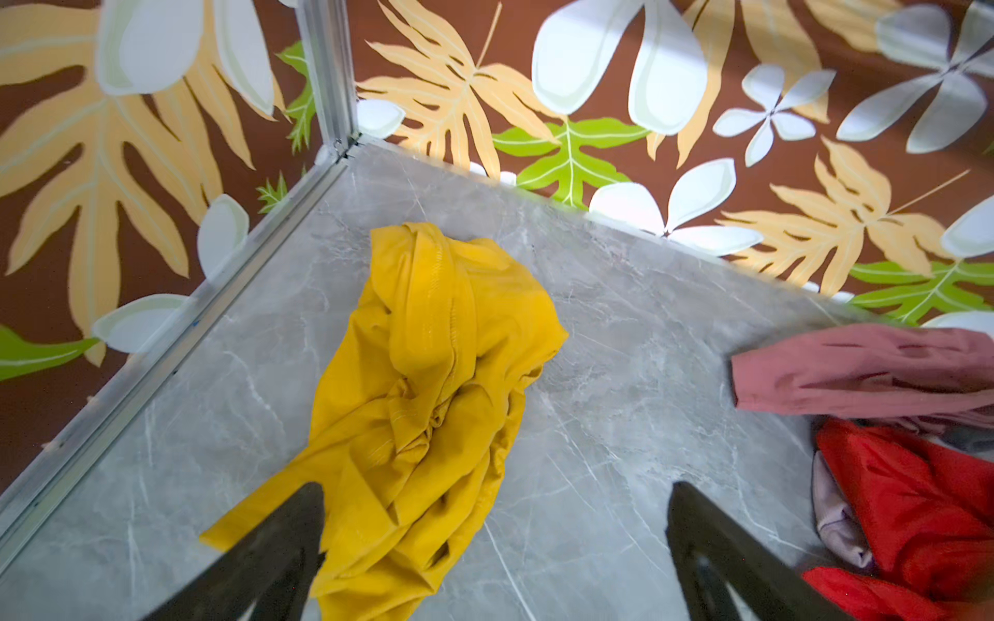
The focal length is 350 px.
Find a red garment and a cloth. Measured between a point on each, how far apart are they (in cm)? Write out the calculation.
Red garment: at (878, 471), depth ≈ 29.6 cm
Cloth: at (453, 335), depth ≈ 23.0 cm
Difference across the image ≈ 37.2 cm
Depth difference = 29.6 - 23.0 = 6.6 cm
Distance = √(difference across the image² + depth difference²) = √(37.2² + 6.6²) = 37.8 cm
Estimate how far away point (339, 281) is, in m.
0.34
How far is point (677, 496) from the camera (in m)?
0.09
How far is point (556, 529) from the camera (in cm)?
26.1
